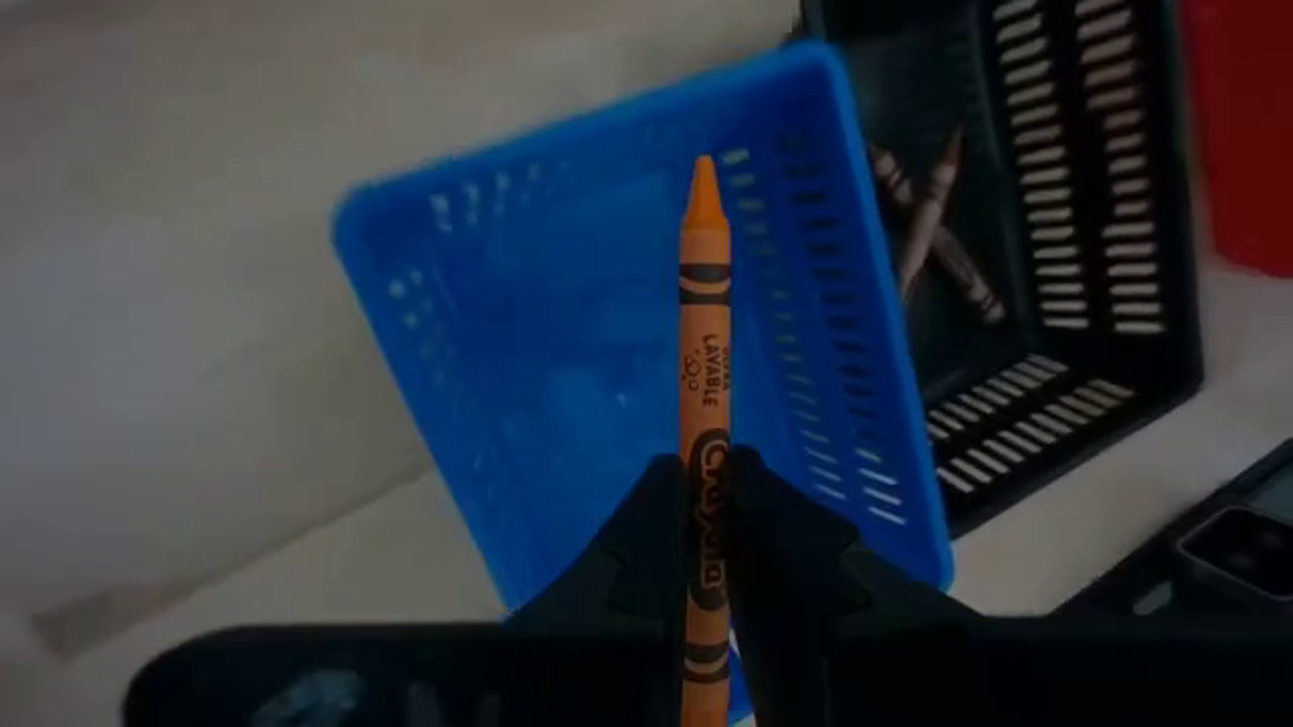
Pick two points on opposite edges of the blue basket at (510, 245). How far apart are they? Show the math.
Actual span ≈ 11.7 cm
Edges: (436, 457), (898, 306)
Span in the image = sqrt((898 - 436)^2 + (457 - 306)^2) = 486 px
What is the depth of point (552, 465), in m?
0.204
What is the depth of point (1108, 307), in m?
0.221
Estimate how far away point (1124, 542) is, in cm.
32.2
